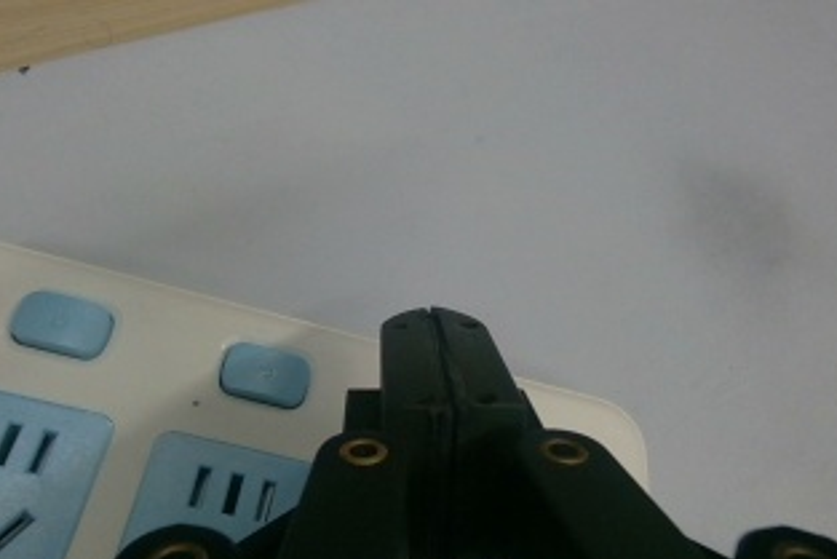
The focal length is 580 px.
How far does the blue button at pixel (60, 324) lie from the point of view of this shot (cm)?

Its depth is about 11.7 cm.

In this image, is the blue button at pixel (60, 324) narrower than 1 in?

yes

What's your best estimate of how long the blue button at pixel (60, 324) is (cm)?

About 1.8 cm.

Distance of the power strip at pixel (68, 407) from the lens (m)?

Somewhere near 0.112 m.

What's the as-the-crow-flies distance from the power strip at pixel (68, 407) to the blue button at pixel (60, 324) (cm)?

About 1.7 cm, straight-line.

